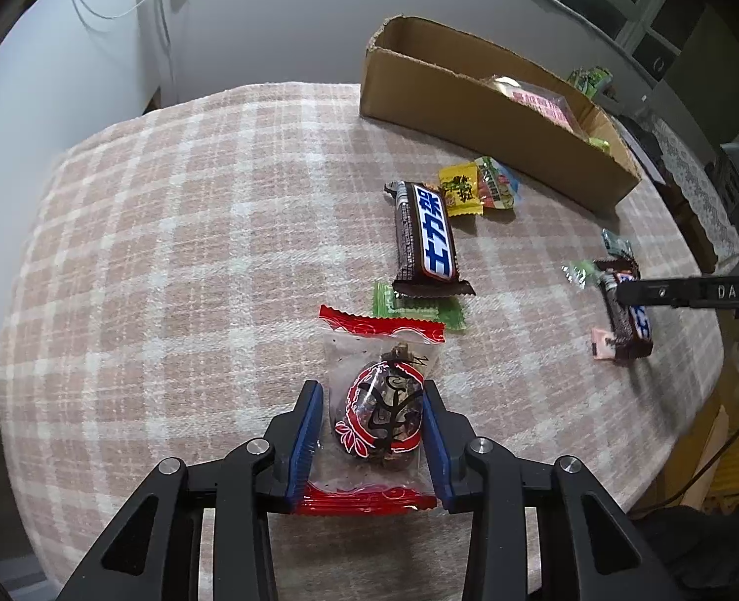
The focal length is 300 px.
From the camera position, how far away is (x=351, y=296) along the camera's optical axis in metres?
0.152

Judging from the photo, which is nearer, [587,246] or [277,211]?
[277,211]

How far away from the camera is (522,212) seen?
202 millimetres

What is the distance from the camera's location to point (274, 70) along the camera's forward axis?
51.4cm

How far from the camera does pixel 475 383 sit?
5.58 inches

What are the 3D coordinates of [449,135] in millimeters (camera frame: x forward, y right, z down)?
(212, 64, -132)

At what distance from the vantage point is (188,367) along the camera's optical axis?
12.2 cm

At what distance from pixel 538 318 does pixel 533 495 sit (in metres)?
0.128

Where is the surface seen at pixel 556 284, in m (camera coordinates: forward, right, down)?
(0.180, 0.128, -0.012)

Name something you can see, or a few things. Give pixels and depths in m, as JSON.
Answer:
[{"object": "cardboard box", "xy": [474, 114], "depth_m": 0.185}, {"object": "checked tablecloth", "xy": [178, 229], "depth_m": 0.150}, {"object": "colourful jelly cup", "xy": [499, 181], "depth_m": 0.183}]

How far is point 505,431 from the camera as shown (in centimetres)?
13.3

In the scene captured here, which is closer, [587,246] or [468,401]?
[468,401]

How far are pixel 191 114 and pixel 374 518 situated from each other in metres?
0.309

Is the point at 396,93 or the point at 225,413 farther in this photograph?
the point at 396,93

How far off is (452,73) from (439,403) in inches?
7.90

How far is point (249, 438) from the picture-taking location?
0.115 metres

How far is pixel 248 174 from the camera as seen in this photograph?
0.569ft

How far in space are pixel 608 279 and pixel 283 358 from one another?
23.7cm
